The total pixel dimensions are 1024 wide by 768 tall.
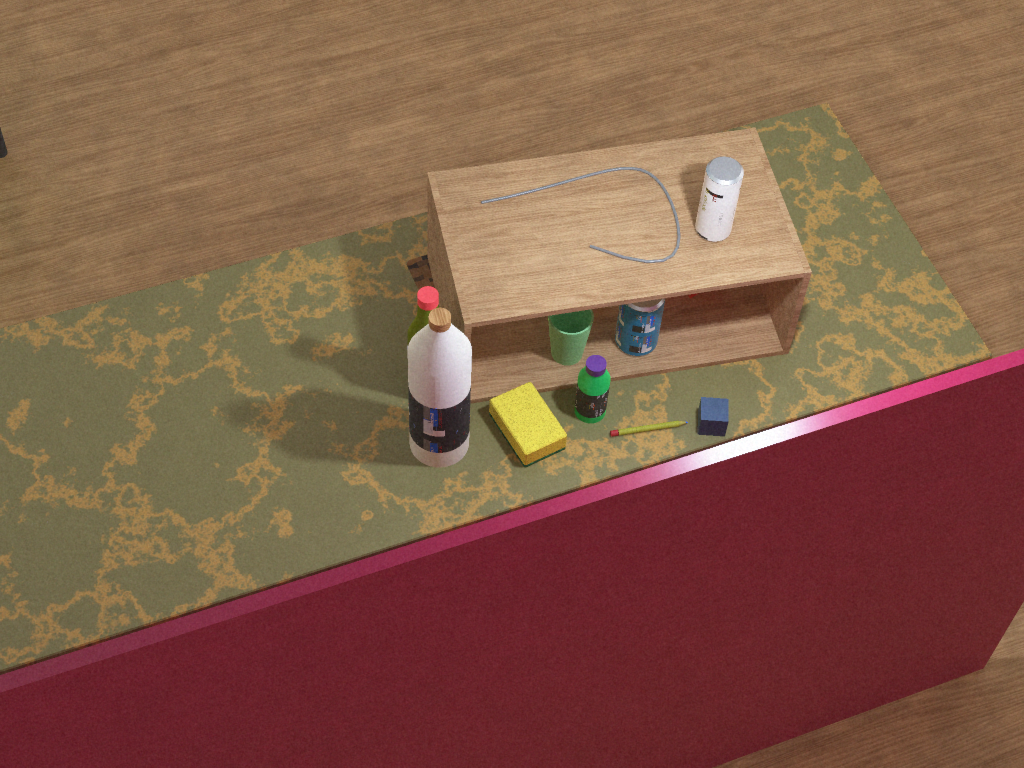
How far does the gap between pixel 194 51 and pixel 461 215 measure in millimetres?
1509

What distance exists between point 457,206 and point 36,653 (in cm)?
86.8

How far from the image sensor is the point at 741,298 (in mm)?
2759

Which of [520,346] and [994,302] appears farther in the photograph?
[994,302]

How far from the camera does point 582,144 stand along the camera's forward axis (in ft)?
12.320

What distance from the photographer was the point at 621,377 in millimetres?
2669

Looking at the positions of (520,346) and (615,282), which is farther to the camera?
(520,346)

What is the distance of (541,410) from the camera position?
259.2 cm

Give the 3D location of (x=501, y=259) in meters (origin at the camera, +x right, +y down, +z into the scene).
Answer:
(-0.015, -0.180, 2.538)

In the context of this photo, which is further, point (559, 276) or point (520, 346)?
point (520, 346)

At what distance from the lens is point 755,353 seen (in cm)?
269.9

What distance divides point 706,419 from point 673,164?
39.0 centimetres

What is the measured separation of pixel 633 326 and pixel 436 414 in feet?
1.164

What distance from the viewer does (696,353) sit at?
2695mm

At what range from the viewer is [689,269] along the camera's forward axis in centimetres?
254.0

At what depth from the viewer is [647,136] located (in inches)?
148.61

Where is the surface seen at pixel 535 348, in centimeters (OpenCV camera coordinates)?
(3.6, -5.4, 269.0)
